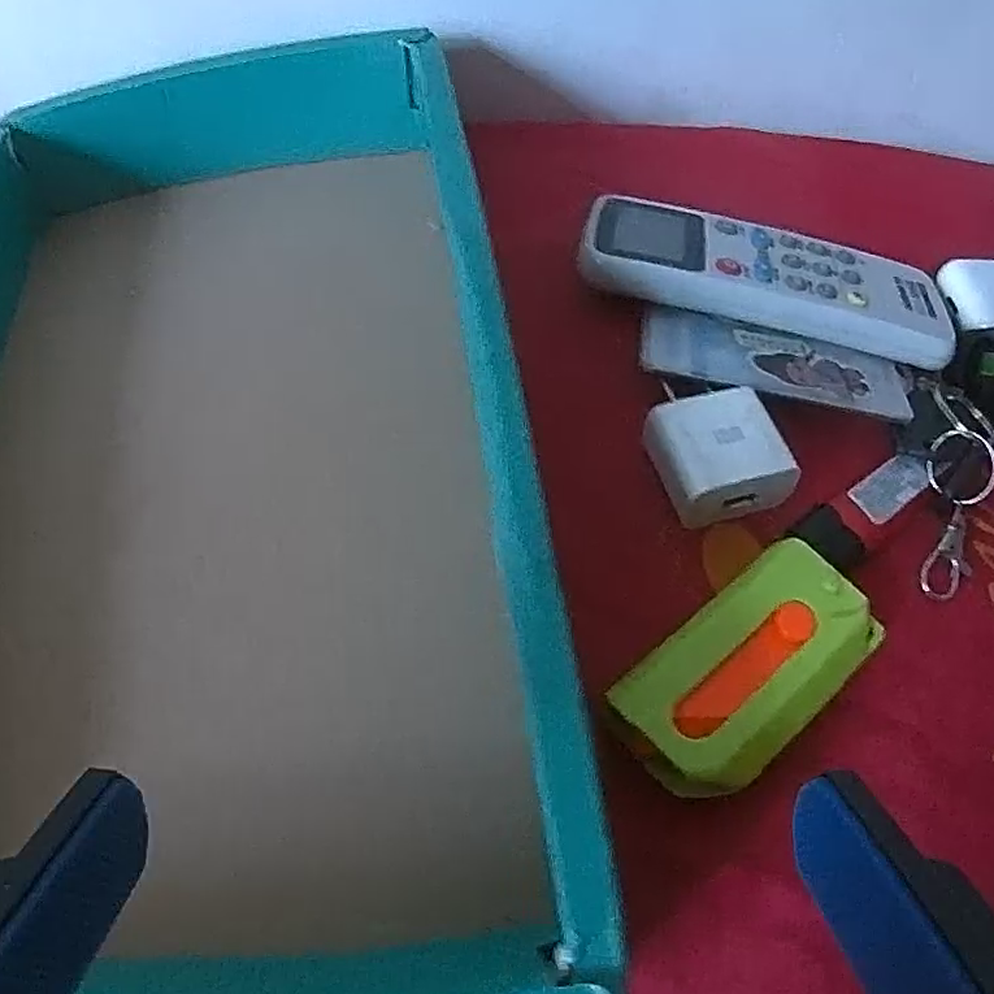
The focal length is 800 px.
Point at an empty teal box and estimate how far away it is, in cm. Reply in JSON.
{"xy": [516, 481], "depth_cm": 16.2}
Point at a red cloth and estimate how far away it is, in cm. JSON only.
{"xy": [971, 845], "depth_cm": 15.9}
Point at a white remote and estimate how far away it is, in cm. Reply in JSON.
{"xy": [769, 273], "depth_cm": 23.0}
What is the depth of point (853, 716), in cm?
17.9
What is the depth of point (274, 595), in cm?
20.9
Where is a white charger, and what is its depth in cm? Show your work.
Pixel: (717, 455)
Edge pixels: (693, 395), (748, 513)
Size in pixels = sqrt((748 - 693)**2 + (513 - 395)**2) = 130 px
Physical size ~ 3.5 cm
Distance from the camera = focal length * physical size / size in pixels = 800 * 3.5 / 130 = 21.5 cm
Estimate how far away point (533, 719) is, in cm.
14.0
